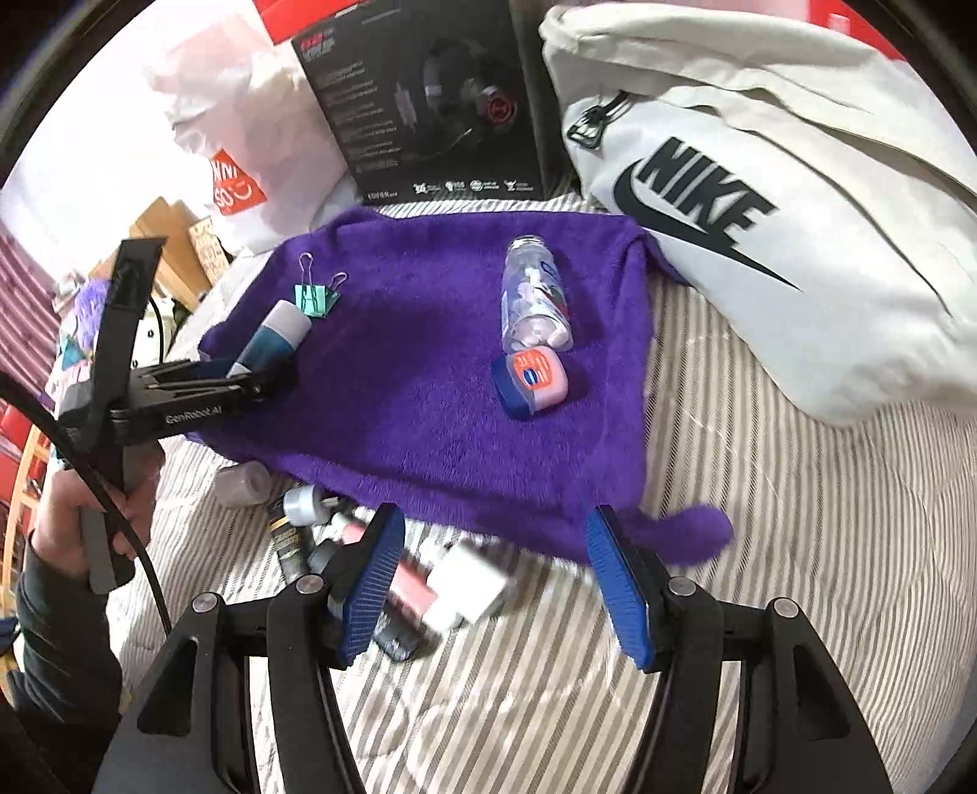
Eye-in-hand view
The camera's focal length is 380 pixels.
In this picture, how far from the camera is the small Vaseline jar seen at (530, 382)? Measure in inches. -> 7.2 inches
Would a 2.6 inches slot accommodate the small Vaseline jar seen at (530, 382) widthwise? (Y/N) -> Y
